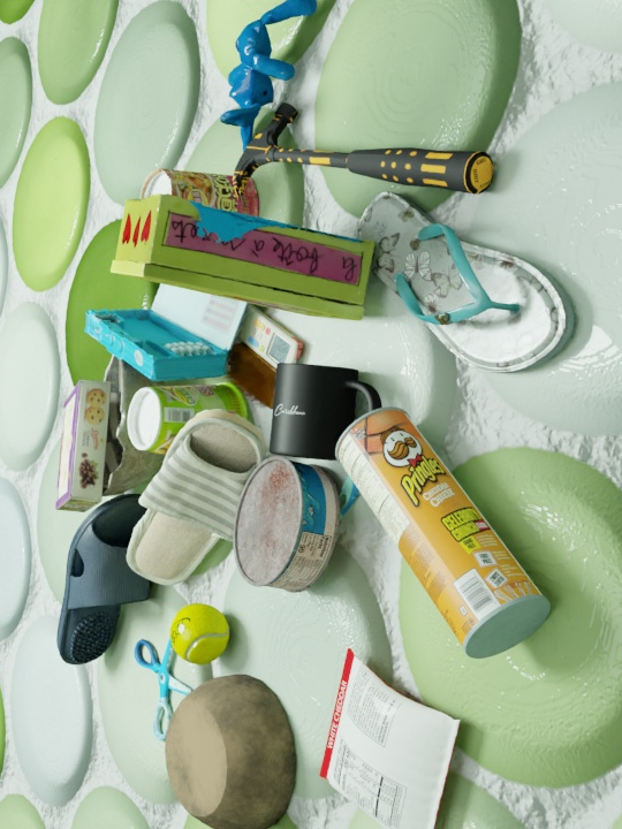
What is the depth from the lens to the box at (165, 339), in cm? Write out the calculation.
Edge pixels: (84, 317), (231, 349)
Physical size parallel to the image plane ≈ 17.4 cm
Size in pixels = √((231 − 84)² + (349 − 317)²) = 150 px
Focal length ≈ 1060 px
Distance = focal length × physical size / size in pixels = 1060 × 17.4 / 150 = 123.0 cm
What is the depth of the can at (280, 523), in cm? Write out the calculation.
Edge pixels: (288, 459), (288, 591)
Physical size parallel to the image plane ≈ 13.1 cm
Size in pixels = 591 − 459 = 132 px
Distance = focal length × physical size / size in pixels = 1060 × 13.1 / 132 = 105.2 cm
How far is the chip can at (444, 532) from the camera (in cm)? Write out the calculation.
Edge pixels: (365, 414), (519, 643)
Physical size parallel to the image plane ≈ 23.0 cm
Size in pixels = √((519 − 365)² + (643 − 414)²) = 276 px
Distance = focal length × physical size / size in pixels = 1060 × 23.0 / 276 = 88.3 cm
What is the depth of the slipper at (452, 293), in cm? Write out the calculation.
Edge pixels: (357, 230), (569, 340)
Physical size parallel to the image plane ≈ 20.6 cm
Size in pixels = √((569 − 357)² + (340 − 230)²) = 239 px
Distance = focal length × physical size / size in pixels = 1060 × 20.6 / 239 = 91.4 cm
